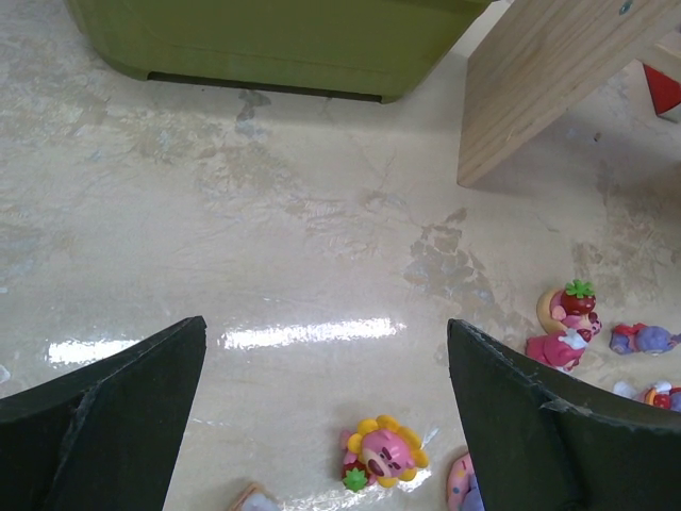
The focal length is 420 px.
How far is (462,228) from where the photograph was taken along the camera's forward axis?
44.5 centimetres

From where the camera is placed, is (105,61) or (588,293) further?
(588,293)

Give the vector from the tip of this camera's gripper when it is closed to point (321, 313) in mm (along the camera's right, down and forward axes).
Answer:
(-14, 23, 214)

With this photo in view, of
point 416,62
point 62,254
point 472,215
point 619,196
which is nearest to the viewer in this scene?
point 62,254

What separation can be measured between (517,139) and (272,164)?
9.02 inches

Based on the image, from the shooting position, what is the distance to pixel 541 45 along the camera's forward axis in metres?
0.380

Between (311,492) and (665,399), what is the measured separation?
0.344 metres

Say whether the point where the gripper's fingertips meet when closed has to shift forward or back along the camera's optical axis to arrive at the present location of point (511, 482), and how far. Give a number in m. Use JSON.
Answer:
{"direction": "back", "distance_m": 0.053}

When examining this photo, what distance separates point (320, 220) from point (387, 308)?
4.04 inches

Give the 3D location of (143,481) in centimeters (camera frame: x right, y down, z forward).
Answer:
(-5.0, 5.5, 10.1)

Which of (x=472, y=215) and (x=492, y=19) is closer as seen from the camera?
(x=472, y=215)

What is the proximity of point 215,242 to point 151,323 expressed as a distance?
0.082 meters

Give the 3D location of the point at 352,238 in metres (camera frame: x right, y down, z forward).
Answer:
(0.005, -0.019, 0.396)

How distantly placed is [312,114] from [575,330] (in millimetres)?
330

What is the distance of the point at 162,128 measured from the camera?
1.202 feet

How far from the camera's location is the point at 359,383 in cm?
35.4

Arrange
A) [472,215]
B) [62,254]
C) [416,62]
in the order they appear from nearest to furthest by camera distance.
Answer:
[62,254]
[416,62]
[472,215]

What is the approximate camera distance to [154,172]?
0.351 meters

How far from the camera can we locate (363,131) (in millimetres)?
441

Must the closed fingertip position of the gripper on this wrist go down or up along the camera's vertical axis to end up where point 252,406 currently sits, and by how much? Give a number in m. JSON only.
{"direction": "down", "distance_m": 0.089}

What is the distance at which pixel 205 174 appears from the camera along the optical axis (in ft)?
1.202

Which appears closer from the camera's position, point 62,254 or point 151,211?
point 62,254

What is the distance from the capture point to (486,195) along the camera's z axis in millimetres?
471

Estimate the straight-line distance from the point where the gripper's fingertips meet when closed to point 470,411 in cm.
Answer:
5.6

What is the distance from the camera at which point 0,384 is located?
0.272 m

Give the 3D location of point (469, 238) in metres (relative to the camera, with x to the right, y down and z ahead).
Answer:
(0.131, -0.021, 0.443)

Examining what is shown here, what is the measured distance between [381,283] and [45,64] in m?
0.348
